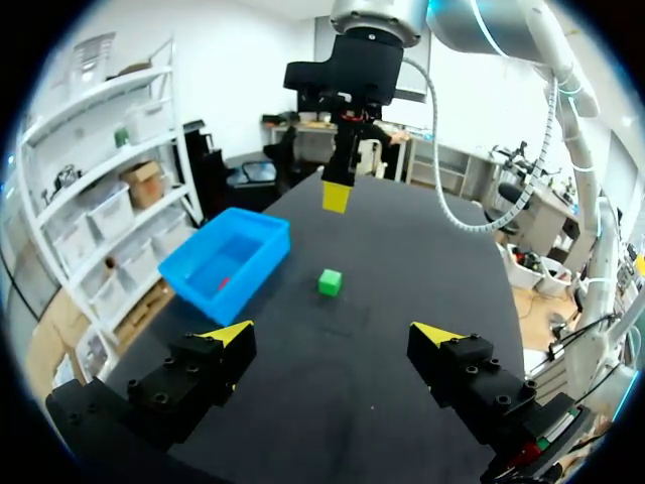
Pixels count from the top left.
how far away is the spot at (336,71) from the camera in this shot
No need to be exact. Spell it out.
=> One hundred forty-one millimetres.
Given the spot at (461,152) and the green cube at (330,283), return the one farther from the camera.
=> The spot at (461,152).
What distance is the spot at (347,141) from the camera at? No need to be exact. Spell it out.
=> One hundred sixty-one millimetres.
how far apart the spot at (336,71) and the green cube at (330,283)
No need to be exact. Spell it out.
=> Two hundred ninety-eight millimetres.
